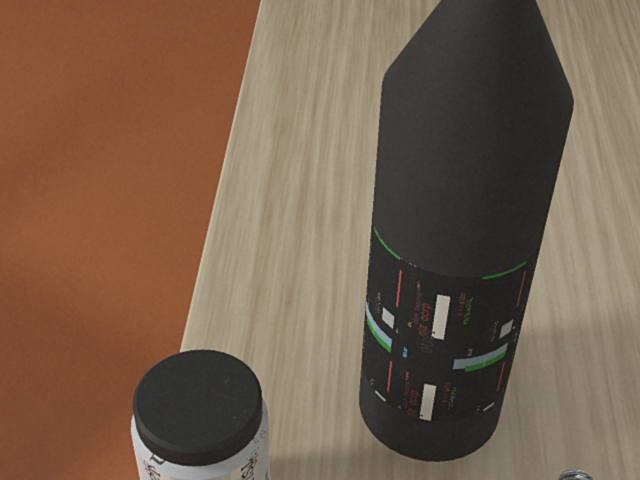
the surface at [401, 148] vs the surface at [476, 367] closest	surface at [401, 148]
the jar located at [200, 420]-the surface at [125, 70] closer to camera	jar located at [200, 420]
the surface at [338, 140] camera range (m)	0.797
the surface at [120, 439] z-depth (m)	1.556
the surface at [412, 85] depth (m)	0.420
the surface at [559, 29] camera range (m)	0.932
